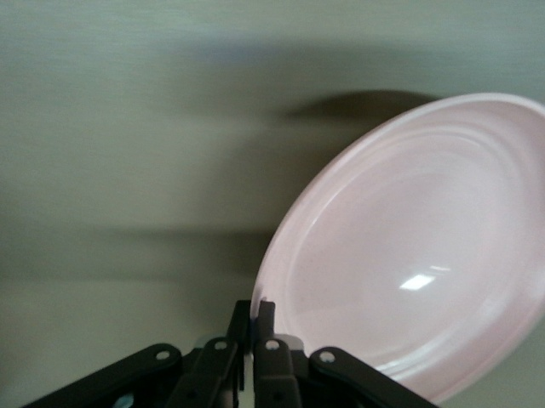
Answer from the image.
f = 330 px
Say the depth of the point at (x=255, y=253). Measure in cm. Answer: 19.8 cm
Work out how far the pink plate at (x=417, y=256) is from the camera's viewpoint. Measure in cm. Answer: 17.6 cm
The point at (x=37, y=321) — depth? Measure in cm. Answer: 20.6 cm
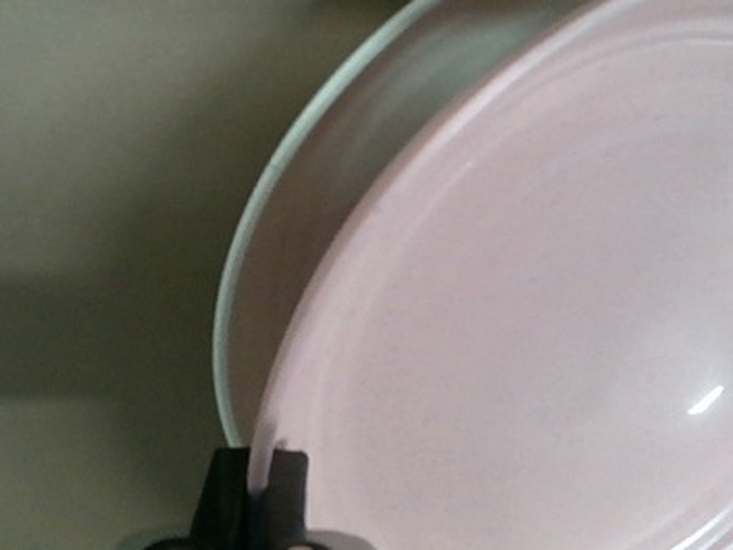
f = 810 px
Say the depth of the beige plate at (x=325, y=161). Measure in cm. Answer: 17.8 cm
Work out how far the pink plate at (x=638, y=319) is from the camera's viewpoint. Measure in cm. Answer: 18.8 cm
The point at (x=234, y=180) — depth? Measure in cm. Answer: 18.3 cm
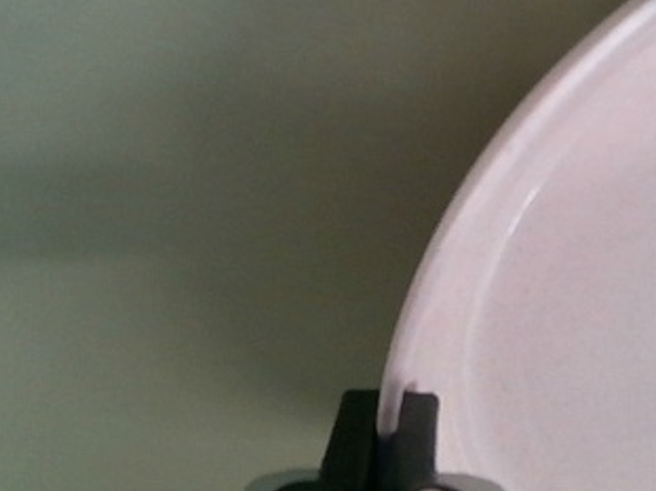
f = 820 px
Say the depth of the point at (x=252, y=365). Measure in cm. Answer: 30.6 cm
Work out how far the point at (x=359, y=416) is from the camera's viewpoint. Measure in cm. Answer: 15.5 cm
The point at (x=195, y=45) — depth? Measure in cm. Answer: 24.5 cm
